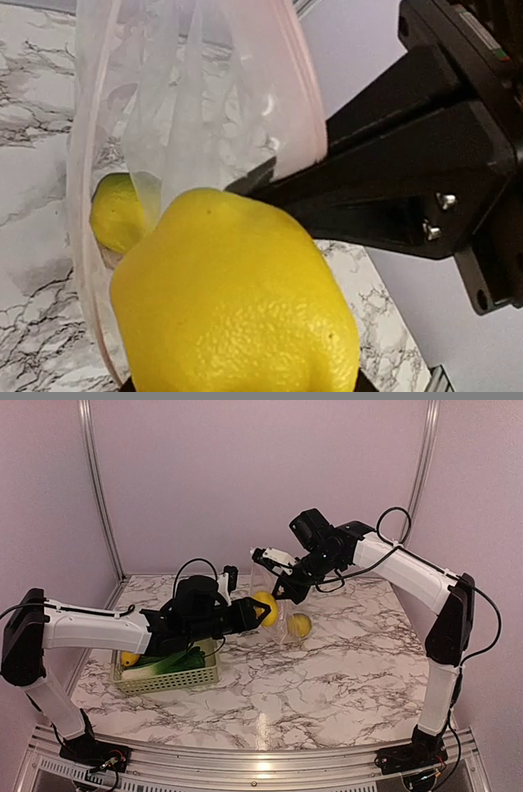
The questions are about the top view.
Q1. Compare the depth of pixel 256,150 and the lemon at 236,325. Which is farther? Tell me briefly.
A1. Comparing the lemon at 236,325 and pixel 256,150, the more distant object is pixel 256,150.

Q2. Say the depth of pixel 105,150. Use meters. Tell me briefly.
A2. Pixel 105,150 lies at roughly 0.370 meters from the camera.

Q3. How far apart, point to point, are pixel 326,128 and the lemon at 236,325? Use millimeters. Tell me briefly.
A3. The straight-line distance between pixel 326,128 and the lemon at 236,325 is 62 millimeters.

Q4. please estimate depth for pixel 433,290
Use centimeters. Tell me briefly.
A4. From the viewpoint of this photo, pixel 433,290 is 63.5 centimeters away.

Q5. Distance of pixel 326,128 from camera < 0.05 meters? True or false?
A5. False.

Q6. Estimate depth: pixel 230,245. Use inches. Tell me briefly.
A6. Pixel 230,245 lies at roughly 3.1 inches from the camera.

